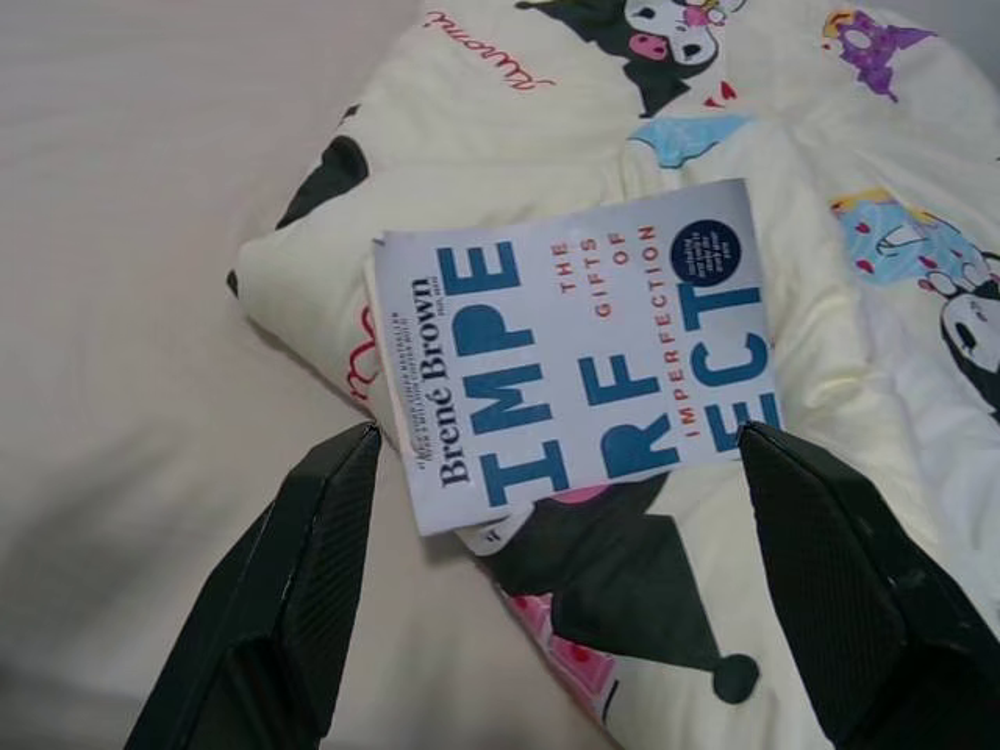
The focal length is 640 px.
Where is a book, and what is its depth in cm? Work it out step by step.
Position in the image: (582, 350)
Edges: (389, 387), (764, 320)
Apparent span = √((764 − 389)² + (387 − 320)²) = 381 px
True span ≈ 19.3 cm
Depth = focal length × true span ÷ apparent span = 640 × 19.3 ÷ 381 = 32.4 cm
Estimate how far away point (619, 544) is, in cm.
28.4
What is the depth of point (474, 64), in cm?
58.2
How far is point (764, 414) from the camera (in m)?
0.331
